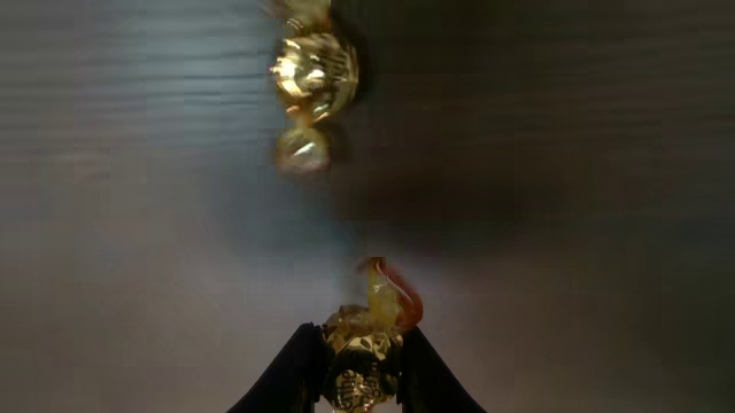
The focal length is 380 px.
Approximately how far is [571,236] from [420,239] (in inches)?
2.08

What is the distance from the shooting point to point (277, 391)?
0.06 metres

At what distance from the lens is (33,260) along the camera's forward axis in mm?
132

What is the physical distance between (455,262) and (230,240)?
0.08 meters

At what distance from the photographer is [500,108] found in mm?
113

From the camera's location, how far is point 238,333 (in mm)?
146

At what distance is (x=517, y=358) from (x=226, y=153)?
13.5cm

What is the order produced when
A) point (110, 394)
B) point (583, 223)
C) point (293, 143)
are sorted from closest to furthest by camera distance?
point (293, 143) → point (583, 223) → point (110, 394)

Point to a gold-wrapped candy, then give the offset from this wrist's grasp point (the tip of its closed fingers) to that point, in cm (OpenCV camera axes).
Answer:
[365, 327], offset (0.0, -0.4, -1.4)

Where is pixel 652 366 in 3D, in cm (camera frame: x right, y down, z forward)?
(11.9, 6.5, 15.5)

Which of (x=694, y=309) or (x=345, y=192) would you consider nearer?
(x=345, y=192)

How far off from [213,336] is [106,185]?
0.221ft

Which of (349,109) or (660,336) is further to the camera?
(660,336)

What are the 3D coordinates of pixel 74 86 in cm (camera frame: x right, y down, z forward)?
(-8.5, -3.6, 10.9)

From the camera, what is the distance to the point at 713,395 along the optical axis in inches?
6.34

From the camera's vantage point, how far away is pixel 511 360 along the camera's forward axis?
0.15 meters

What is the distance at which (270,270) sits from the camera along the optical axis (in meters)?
0.14

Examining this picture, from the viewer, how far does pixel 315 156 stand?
4.25 inches
